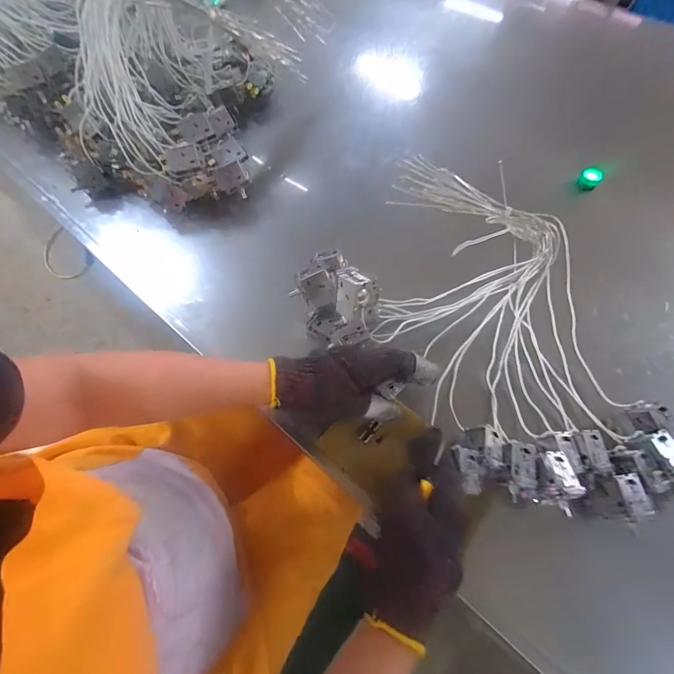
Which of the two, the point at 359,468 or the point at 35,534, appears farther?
the point at 359,468

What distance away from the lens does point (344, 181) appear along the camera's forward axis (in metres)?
0.666

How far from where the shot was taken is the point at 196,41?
0.659 meters

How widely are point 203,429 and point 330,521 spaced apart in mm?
213

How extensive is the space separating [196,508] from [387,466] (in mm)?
216

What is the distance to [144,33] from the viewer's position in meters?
0.598

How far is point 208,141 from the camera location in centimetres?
55.4

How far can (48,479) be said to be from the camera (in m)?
0.184

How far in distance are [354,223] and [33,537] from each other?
64.5cm

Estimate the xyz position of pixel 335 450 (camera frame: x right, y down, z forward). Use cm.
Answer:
(-0.2, 12.5, 39.4)

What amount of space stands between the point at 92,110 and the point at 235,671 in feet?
2.489

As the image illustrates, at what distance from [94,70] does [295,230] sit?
0.378 meters

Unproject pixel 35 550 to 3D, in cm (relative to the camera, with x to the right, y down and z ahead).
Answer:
(-14.6, 10.3, 17.4)

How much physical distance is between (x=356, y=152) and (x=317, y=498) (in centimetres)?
59.2

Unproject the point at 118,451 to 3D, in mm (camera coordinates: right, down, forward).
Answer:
(-263, 137, 432)

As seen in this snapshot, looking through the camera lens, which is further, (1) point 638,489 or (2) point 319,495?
(2) point 319,495

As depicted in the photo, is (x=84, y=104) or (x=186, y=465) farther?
(x=84, y=104)

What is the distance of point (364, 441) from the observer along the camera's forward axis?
0.393 metres

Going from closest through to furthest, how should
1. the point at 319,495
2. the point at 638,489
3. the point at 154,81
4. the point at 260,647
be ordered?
1. the point at 638,489
2. the point at 260,647
3. the point at 319,495
4. the point at 154,81

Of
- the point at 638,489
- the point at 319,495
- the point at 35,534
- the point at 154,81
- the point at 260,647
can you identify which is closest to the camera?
the point at 35,534

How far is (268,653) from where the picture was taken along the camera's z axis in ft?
1.283

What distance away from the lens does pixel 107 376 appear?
0.305 metres

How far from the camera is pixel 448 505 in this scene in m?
0.378
